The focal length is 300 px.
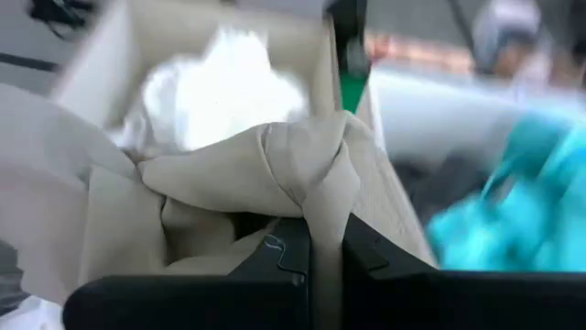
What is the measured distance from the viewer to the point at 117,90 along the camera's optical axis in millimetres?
387

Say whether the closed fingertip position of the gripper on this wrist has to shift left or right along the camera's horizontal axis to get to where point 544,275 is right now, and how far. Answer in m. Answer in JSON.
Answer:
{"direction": "right", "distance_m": 0.020}

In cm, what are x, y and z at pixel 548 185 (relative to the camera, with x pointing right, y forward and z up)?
(28.0, 32.0, -2.2)

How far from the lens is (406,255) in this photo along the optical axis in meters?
0.065

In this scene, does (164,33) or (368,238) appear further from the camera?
(164,33)

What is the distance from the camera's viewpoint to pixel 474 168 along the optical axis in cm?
35.5

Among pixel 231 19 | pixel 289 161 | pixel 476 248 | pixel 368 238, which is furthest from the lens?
pixel 231 19

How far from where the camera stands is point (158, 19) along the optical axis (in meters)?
0.405

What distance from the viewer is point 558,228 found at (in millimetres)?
288

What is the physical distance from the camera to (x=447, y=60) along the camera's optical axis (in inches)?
31.01

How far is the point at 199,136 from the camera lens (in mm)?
319

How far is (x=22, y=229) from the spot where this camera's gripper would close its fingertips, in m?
0.139

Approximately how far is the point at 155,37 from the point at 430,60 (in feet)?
2.183

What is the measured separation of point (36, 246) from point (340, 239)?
14.6 cm

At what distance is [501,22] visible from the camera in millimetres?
2282

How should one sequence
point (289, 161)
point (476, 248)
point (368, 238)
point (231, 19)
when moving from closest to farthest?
point (368, 238) → point (289, 161) → point (476, 248) → point (231, 19)

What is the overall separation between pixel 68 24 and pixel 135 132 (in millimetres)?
431

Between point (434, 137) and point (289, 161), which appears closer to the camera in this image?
point (289, 161)

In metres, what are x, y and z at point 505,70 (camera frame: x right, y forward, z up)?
(1.525, 2.090, 0.676)

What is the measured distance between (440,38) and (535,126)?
8.497ft

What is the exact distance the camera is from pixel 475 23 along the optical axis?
259.8 centimetres

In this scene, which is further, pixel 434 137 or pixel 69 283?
pixel 434 137

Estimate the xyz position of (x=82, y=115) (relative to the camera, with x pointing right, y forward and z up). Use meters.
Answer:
(-0.228, 0.322, 0.055)

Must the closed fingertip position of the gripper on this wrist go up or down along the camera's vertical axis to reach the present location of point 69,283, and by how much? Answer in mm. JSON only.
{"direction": "down", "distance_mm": 36}

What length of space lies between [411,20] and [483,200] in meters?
2.730

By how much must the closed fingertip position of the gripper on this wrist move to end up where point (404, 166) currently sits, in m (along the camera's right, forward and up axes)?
(0.161, 0.341, 0.017)
